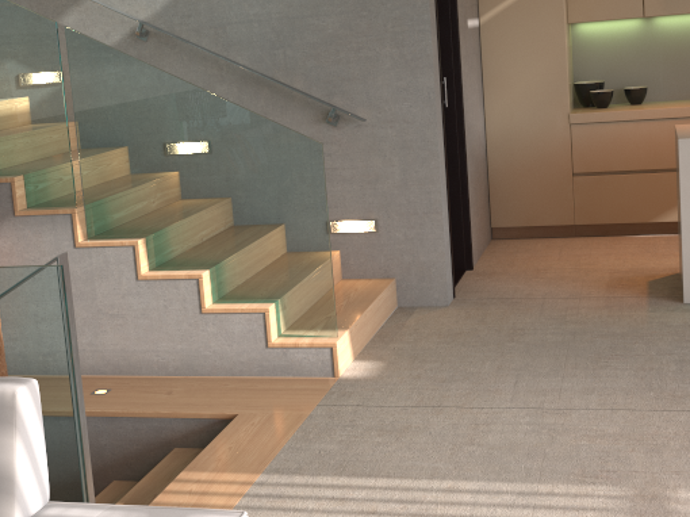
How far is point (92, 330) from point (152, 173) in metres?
0.86

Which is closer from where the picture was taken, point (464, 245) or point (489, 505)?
point (489, 505)

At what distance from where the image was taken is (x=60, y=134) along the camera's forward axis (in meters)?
5.91

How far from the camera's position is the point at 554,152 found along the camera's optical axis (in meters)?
8.71

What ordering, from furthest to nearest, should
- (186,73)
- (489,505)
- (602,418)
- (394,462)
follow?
1. (186,73)
2. (602,418)
3. (394,462)
4. (489,505)

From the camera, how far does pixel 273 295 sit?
19.1 ft

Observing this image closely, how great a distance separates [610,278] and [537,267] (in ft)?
1.94

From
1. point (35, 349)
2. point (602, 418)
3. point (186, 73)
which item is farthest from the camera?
point (186, 73)

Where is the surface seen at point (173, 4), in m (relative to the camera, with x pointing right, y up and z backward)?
(-1.02, 1.51, -7.02)

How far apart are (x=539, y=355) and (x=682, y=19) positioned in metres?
4.05

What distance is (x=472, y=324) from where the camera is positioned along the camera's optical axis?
6.55 m

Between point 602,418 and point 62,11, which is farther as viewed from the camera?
point 62,11

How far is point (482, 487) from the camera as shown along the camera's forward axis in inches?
169

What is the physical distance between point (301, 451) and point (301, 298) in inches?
46.2

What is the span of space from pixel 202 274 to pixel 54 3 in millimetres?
2423

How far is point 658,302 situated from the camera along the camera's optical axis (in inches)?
266

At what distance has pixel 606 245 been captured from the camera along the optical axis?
332 inches

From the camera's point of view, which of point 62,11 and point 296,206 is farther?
point 62,11

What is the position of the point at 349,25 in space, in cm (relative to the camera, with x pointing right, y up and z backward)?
(3, 133, -680)

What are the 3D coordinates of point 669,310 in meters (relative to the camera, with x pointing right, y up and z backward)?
(1.72, -0.27, -6.55)

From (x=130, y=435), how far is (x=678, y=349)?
261 centimetres

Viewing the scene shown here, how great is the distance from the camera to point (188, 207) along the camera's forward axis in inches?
230

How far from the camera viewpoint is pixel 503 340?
6184 millimetres
